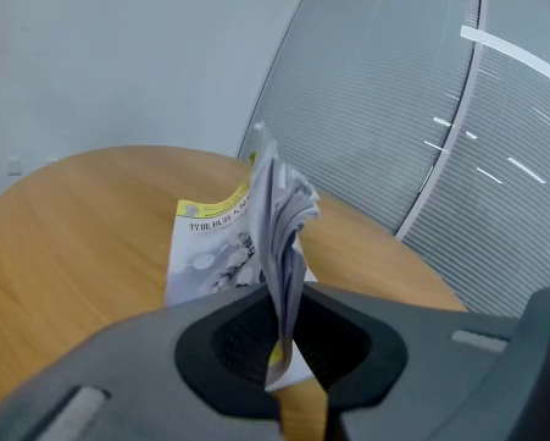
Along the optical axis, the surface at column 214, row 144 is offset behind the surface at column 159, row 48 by 618 mm.
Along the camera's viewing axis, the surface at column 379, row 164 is 708 mm out.
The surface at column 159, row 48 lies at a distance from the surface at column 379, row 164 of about 1327 mm.
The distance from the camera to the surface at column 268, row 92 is 993 mm.
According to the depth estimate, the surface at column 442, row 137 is 528 mm from the camera.
